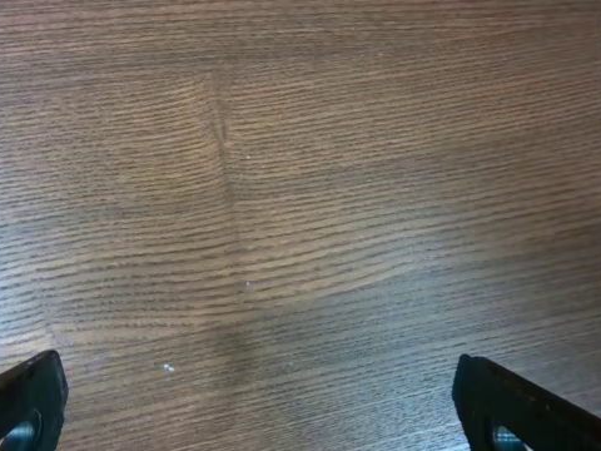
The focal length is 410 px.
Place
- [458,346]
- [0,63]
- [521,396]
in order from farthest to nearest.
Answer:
[458,346] > [0,63] > [521,396]

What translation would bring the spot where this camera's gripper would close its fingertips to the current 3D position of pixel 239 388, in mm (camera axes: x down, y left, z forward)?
(31, 17, 67)

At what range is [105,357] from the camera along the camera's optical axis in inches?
5.93

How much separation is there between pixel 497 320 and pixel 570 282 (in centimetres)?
4.3

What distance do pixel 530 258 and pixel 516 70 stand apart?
0.093m

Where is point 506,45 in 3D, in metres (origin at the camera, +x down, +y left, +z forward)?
(-0.090, -0.102, 0.208)

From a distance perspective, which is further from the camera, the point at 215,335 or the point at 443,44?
the point at 443,44

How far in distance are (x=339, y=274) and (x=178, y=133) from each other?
3.57 inches

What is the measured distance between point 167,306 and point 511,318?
0.154 metres

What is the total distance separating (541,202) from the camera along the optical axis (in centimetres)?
20.3

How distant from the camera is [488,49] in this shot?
0.206m

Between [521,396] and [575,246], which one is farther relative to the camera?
[575,246]

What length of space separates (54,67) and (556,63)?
237mm

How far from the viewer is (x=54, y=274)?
0.489 feet

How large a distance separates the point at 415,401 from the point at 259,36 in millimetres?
173

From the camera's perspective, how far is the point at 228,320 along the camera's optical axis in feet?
0.535

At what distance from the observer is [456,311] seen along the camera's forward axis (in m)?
0.187

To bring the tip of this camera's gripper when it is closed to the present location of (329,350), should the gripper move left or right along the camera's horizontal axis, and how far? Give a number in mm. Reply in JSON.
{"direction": "right", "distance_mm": 19}

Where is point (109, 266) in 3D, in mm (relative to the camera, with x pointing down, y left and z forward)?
(16, 75, 154)

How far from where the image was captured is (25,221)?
14.8 cm

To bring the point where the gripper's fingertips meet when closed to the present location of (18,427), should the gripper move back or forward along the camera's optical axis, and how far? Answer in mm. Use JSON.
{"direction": "back", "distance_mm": 21}

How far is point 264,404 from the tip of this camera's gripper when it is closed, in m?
0.079

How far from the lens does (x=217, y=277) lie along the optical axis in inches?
6.44

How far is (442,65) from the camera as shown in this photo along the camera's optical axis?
7.83 inches

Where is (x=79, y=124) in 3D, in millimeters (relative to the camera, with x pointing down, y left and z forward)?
(-41, 89, 157)

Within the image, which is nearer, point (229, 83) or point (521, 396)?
point (521, 396)

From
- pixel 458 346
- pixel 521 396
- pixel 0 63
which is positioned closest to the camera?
pixel 521 396
